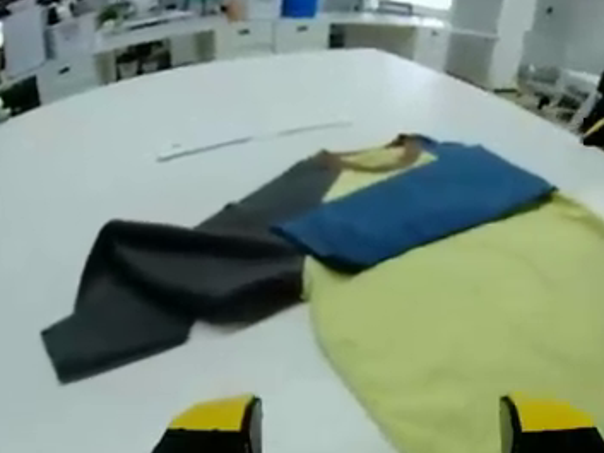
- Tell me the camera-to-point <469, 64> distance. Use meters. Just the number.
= 3.348
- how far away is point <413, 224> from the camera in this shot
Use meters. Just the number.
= 0.305
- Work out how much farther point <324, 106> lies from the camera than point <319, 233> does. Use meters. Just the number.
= 0.281
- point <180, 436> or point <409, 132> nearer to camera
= point <180, 436>
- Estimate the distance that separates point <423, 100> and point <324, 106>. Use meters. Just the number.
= 0.204
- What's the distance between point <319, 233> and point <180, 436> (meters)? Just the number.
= 0.229
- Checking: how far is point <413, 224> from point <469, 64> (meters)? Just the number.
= 3.888
